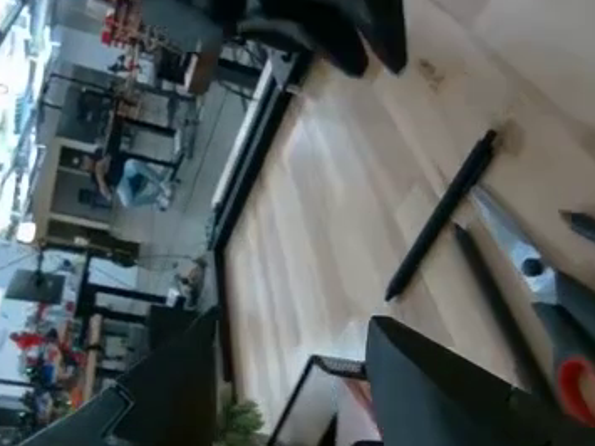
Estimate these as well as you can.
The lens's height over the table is 232 mm.
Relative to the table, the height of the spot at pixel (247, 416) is 55 mm.
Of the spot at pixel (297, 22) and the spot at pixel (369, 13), the spot at pixel (297, 22) is higher.
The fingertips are 186 mm off the table.
